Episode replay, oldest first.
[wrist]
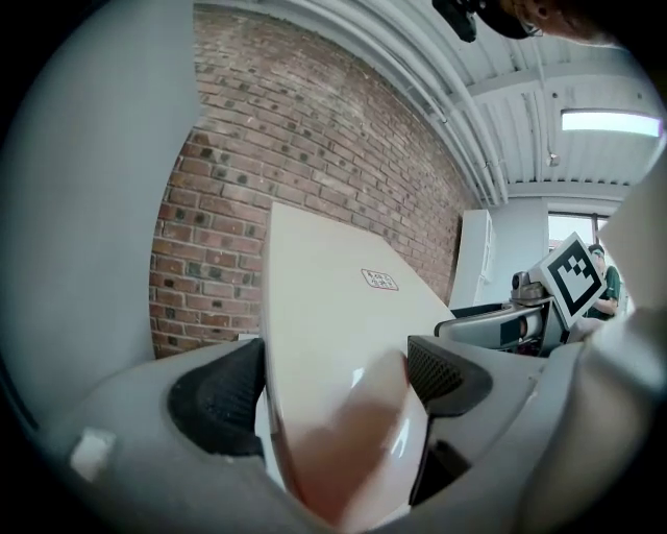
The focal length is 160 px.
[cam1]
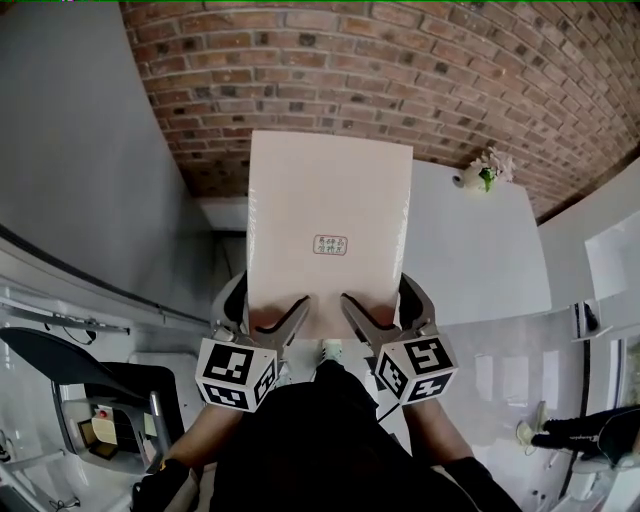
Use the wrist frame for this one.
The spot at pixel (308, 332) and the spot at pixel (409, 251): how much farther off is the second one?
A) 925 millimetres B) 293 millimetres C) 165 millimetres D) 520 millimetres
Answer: A) 925 millimetres
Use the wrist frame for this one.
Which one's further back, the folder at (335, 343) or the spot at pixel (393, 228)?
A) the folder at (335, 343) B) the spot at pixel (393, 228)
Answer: B) the spot at pixel (393, 228)
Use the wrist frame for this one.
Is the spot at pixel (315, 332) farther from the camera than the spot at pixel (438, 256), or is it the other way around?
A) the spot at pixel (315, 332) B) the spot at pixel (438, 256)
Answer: B) the spot at pixel (438, 256)
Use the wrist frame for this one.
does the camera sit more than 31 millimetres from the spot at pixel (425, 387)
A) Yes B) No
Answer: A) Yes
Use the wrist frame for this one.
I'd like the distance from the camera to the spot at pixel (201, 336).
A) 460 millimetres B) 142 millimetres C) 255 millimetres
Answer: A) 460 millimetres
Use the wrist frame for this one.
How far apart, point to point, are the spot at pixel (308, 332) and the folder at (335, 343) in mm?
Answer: 16 millimetres
